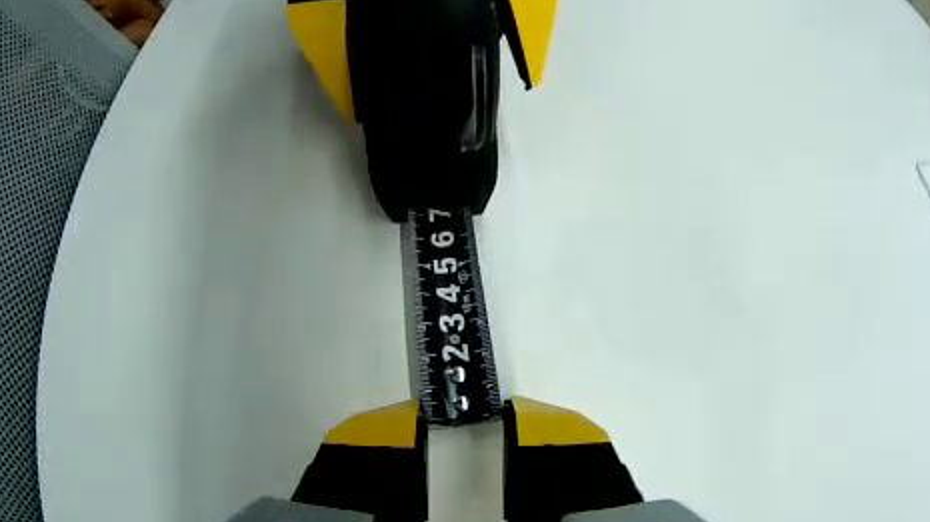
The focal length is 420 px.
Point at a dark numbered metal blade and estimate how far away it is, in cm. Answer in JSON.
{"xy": [449, 305], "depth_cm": 13.2}
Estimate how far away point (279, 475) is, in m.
0.109
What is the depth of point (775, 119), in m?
0.194
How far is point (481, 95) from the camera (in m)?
0.121
